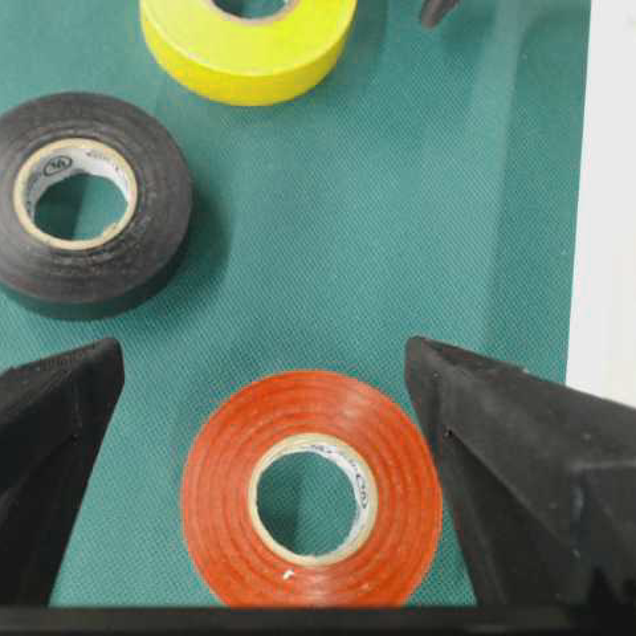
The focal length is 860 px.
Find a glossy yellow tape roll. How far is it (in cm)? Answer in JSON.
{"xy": [236, 60], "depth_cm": 27.4}
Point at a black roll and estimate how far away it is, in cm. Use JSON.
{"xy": [53, 138], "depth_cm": 26.1}
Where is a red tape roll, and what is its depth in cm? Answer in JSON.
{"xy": [327, 414], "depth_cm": 24.4}
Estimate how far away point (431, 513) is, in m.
0.237
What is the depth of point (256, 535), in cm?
23.2
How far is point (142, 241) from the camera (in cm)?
25.4
